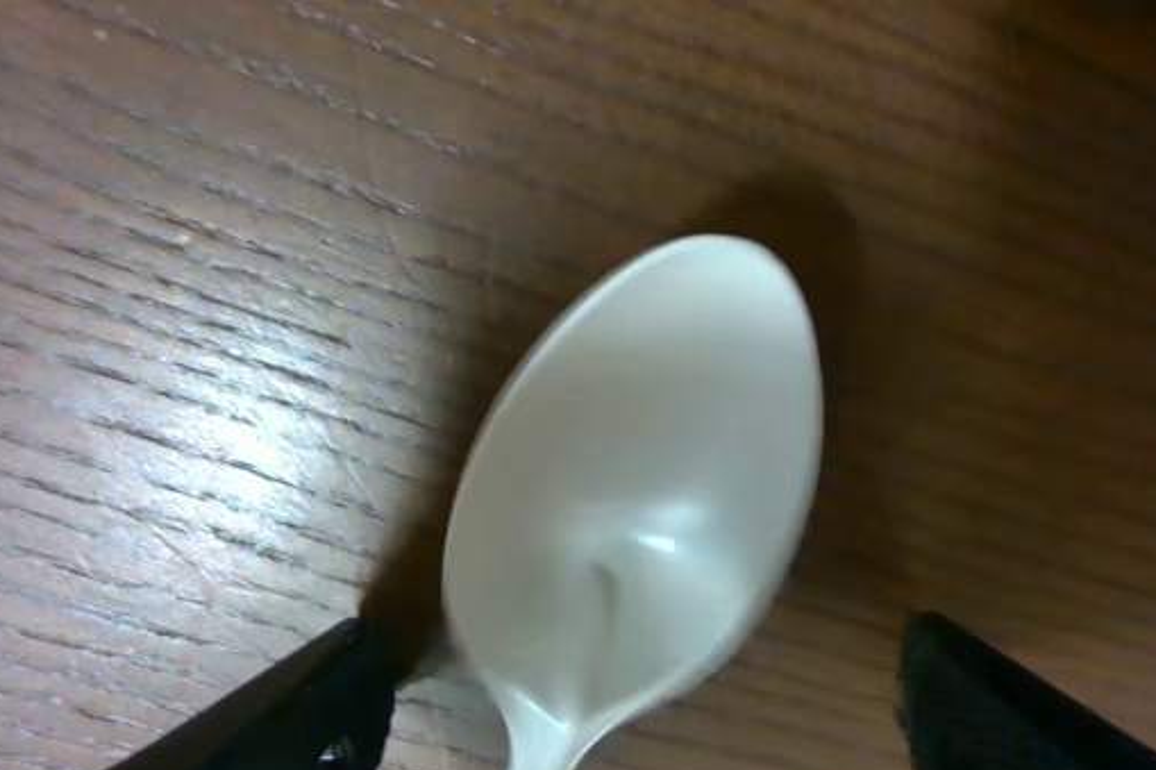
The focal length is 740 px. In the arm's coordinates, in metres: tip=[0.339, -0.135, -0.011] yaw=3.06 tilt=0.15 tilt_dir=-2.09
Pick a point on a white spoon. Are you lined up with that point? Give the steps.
White spoon: pixel (634, 489)
Going straight down, the gripper lands at: (630, 676)
Error right in the image ≈ 0.001 m
Error up in the image ≈ 0.026 m
Image right, in the arm's axes = (cos(yaw), sin(yaw)) = (cos(3.06), sin(3.06)) = (-0.997, 0.082)
Image up, in the arm's axes = (-sin(yaw), cos(yaw)) = (-0.082, -0.997)
Move = error right * image right + error up * image up = 0.001 * (-0.997, 0.082) + 0.026 * (-0.082, -0.997) = (-0.003, -0.026) m
Goal = tip + move = (0.339, -0.135) + (-0.003, -0.026) = (0.336, -0.161) m
Length of the move = sqrt((-0.003)^2 + (-0.026)^2) = 0.026 m
Lined up (within 0.02 m)? 0.026 >= 0.02, so no
